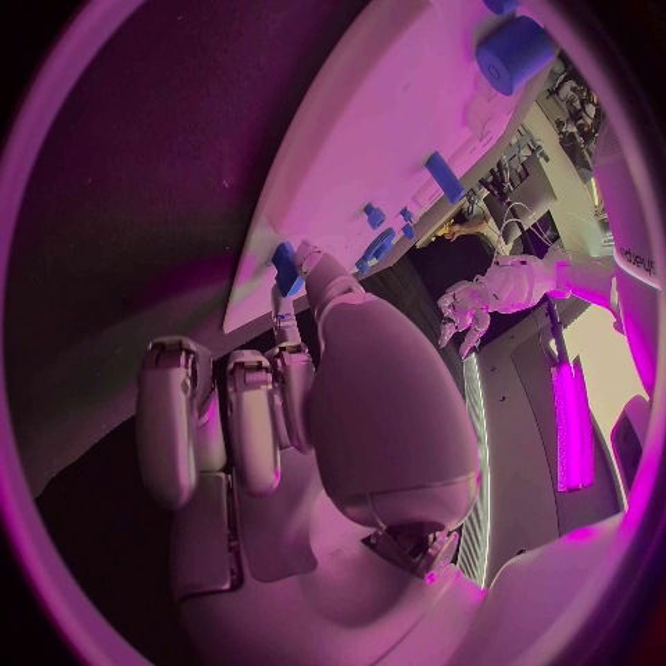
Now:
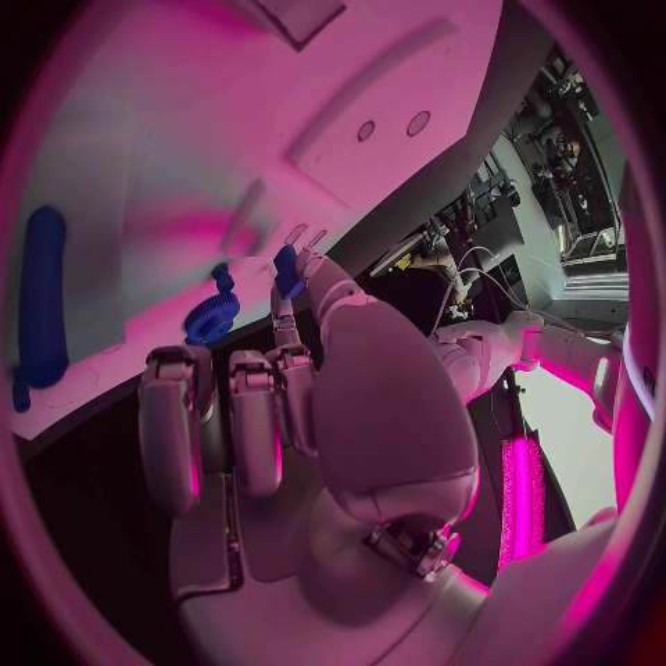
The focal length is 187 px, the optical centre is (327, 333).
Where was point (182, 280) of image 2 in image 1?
[393, 217]
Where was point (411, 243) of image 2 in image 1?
[451, 211]
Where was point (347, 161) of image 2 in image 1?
[461, 166]
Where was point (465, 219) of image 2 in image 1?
[502, 182]
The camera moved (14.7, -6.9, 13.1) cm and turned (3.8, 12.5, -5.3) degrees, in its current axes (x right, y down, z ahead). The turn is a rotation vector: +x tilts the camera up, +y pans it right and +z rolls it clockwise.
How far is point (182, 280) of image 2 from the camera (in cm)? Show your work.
In image 1: (393, 217)
Lens distortion: too large to triangulate
Depth ≈ 10.6 cm
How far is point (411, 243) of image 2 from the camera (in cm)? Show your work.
In image 1: (451, 211)
Lens distortion: too large to triangulate
Depth ≈ 138.8 cm
